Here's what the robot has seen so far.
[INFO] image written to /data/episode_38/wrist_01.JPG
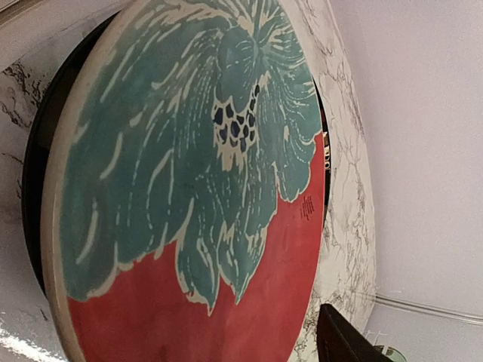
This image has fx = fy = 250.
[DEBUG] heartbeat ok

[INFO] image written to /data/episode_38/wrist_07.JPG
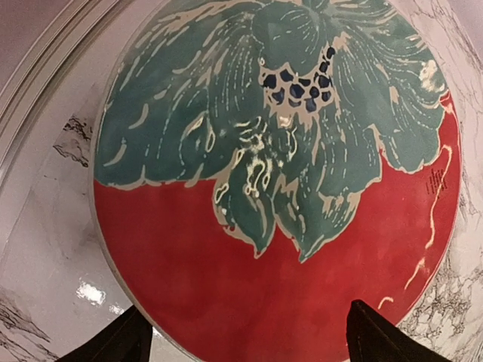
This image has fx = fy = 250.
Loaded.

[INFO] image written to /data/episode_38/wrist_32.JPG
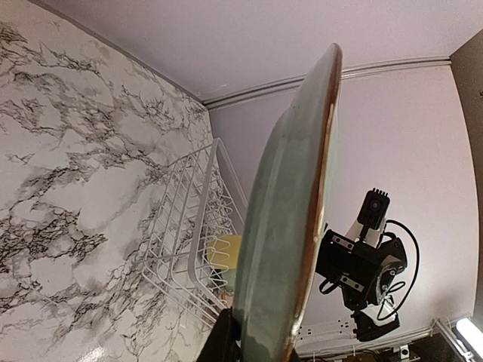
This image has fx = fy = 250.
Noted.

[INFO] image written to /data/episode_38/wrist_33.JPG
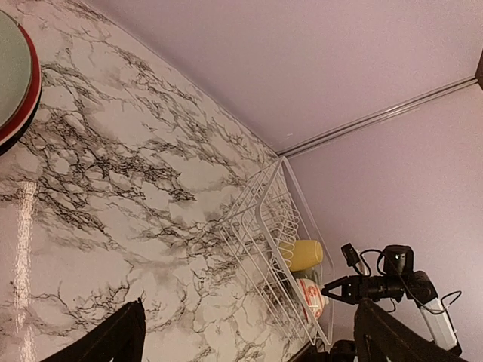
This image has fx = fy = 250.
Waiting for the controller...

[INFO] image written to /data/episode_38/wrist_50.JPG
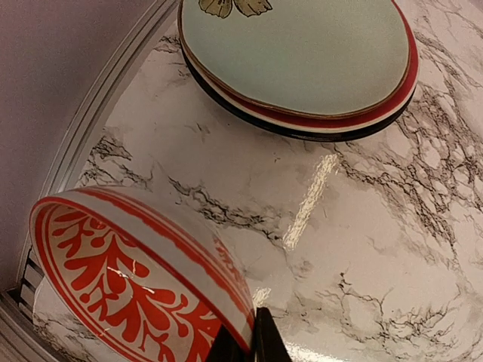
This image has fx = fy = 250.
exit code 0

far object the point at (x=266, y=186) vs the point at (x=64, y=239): the point at (x=266, y=186)
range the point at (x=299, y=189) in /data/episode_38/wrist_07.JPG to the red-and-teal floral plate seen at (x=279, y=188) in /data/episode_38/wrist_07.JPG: 1.0 cm
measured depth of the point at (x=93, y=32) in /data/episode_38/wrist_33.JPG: 33.7 cm
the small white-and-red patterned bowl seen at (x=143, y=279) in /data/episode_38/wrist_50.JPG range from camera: 11.1 cm
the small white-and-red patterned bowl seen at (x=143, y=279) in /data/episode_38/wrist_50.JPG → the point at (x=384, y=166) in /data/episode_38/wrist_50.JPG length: 20.6 cm
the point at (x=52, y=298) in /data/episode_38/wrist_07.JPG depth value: 10.0 cm
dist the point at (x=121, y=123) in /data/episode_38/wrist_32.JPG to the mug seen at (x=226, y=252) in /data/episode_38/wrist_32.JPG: 33.9 cm
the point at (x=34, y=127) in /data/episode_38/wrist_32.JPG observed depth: 21.0 cm
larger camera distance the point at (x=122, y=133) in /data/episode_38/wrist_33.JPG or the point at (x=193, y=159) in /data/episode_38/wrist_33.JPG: the point at (x=193, y=159) in /data/episode_38/wrist_33.JPG
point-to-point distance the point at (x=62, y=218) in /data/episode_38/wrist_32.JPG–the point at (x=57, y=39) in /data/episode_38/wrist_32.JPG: 24.0 cm
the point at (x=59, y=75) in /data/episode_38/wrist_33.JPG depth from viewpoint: 26.6 cm
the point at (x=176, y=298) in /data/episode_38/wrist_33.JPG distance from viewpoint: 33.5 cm
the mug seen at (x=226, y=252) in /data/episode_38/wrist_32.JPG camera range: 54.0 cm
